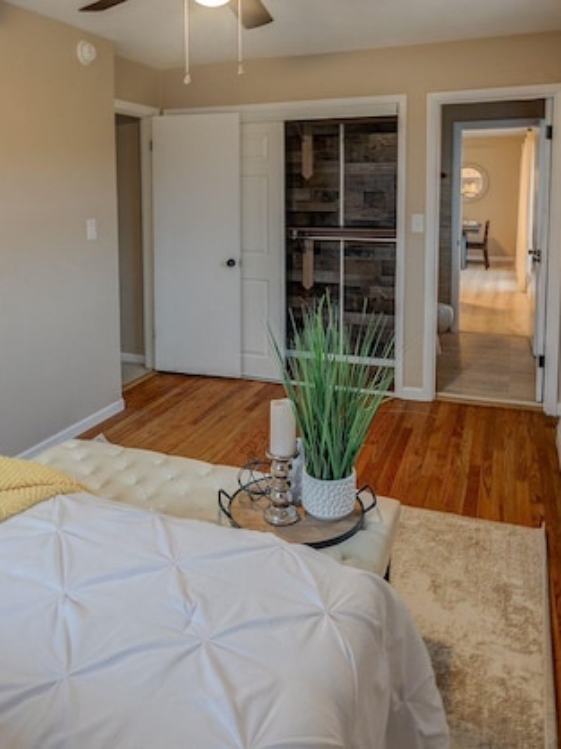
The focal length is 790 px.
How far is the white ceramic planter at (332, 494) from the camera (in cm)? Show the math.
Endpoints: (300, 494), (357, 494)
Physical span ~ 15.6 cm
Span in the image = 357 - 300 = 57 px
Distance = focal length * physical span / span in the image = 790 * 15.6 / 57 = 216.2 cm
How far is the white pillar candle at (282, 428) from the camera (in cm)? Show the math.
Endpoints: (283, 398), (282, 459)
Physical span ~ 16.5 cm
Span in the image = sqrt((283 - 282)**2 + (459 - 398)**2) = 61 px
Distance = focal length * physical span / span in the image = 790 * 16.5 / 61 = 213.7 cm
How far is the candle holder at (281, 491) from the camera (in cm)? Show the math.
Endpoints: (281, 457), (281, 527)
Physical span ~ 19.2 cm
Span in the image = 527 - 457 = 70 px
Distance = focal length * physical span / span in the image = 790 * 19.2 / 70 = 216.7 cm
